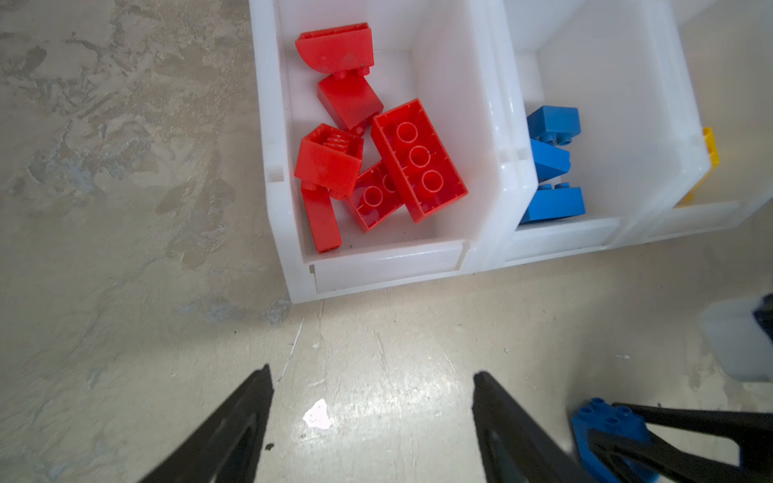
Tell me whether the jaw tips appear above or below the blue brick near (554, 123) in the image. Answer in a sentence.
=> The jaw tips appear below the blue brick near (554, 123) in the image.
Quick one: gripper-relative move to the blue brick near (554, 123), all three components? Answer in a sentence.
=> It needs 135 mm right, 67 mm up and 149 mm forward.
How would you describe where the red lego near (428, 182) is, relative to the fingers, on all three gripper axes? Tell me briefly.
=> Looks like 35 mm right, 40 mm up and 100 mm forward.
